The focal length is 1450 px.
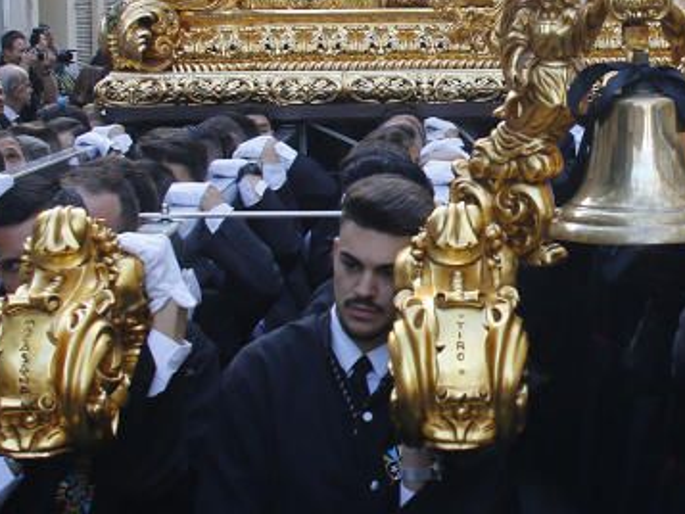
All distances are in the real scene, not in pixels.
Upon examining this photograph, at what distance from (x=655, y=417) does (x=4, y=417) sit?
6.38 ft

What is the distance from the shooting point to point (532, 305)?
3.39 metres

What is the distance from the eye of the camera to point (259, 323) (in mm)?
4259

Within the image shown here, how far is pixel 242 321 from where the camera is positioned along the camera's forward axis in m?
4.29

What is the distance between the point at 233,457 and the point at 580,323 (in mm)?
1405

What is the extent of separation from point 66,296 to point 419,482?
25.0 inches

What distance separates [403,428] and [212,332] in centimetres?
208

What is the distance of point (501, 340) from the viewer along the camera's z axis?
79.9 inches

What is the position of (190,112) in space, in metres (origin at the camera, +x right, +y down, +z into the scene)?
(-0.60, -0.59, 5.97)

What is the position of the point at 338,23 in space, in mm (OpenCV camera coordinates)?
(-18, -973, 6069)

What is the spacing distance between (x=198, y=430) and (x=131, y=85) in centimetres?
339

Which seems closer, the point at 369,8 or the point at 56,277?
the point at 56,277

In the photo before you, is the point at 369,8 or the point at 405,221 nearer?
the point at 405,221

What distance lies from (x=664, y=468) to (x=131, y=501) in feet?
4.53

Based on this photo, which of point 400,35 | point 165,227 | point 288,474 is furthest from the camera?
point 400,35

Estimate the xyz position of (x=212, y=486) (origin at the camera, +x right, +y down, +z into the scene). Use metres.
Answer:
(-0.22, 0.40, 2.66)

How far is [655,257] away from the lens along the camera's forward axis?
244 cm

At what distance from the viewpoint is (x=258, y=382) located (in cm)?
272

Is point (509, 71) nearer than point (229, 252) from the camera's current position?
Yes

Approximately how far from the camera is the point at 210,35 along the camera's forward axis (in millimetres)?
6068

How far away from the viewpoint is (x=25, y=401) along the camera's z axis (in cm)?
225

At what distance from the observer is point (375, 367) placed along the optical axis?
107 inches

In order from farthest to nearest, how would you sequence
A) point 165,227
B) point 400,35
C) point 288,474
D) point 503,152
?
point 400,35 > point 165,227 > point 288,474 > point 503,152
